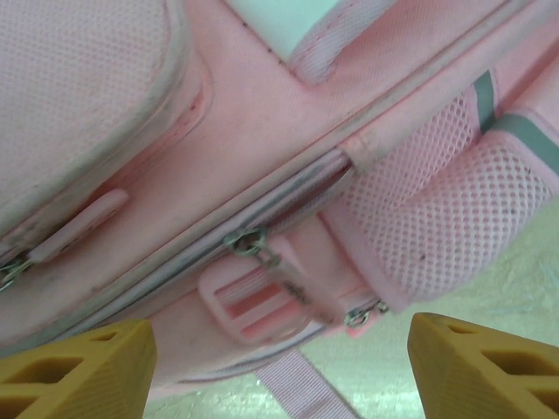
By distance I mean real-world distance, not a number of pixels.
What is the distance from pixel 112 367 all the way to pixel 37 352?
17mm

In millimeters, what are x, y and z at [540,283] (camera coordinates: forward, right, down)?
(177, 139, 40)

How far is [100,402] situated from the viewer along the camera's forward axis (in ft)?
0.22

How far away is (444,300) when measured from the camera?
17.7 cm

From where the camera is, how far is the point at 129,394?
0.08 metres

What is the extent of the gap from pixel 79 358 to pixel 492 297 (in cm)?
18.8

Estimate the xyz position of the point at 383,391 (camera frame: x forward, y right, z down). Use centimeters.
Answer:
(17.6, 5.6, 9.6)

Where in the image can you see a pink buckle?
[258,301]

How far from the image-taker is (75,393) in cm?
6.1

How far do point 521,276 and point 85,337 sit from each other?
0.20m

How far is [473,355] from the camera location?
68 mm

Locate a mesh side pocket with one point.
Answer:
(454,209)

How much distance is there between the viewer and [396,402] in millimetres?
175

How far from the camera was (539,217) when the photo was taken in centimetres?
17.8

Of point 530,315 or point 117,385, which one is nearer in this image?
point 117,385

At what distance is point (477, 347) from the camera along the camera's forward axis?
0.07 meters

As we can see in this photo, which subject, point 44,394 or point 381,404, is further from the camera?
point 381,404

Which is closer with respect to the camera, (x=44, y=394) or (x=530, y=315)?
(x=44, y=394)
